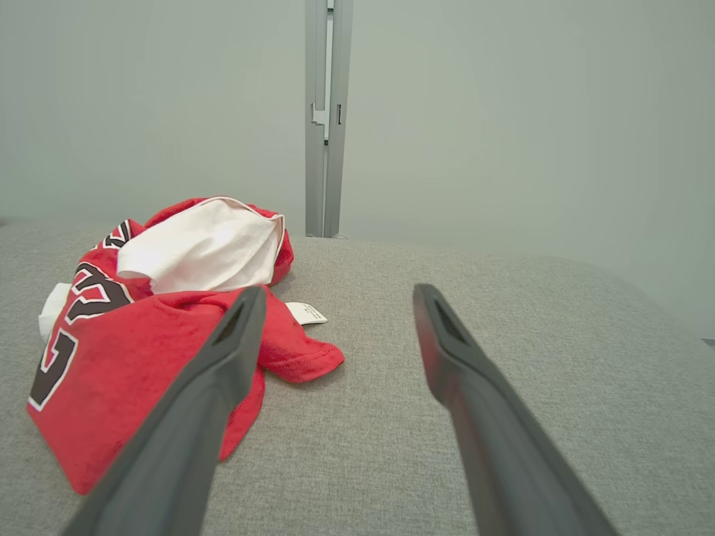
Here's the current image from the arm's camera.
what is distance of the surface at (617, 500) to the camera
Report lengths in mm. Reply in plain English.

Measured from the camera, the surface at (617, 500) is 214 mm away.

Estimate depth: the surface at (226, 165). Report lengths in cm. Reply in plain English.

The camera sees the surface at (226, 165) at a depth of 73.3 cm.

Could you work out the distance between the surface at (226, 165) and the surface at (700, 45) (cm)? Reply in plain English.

The Euclidean distance from the surface at (226, 165) to the surface at (700, 45) measures 85.7 cm.

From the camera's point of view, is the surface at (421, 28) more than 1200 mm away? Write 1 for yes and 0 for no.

0

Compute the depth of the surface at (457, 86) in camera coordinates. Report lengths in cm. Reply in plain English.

The distance from the camera to the surface at (457, 86) is 66.3 cm.

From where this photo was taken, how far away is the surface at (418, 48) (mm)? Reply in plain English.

The surface at (418, 48) appears at a camera distance of 637 mm.

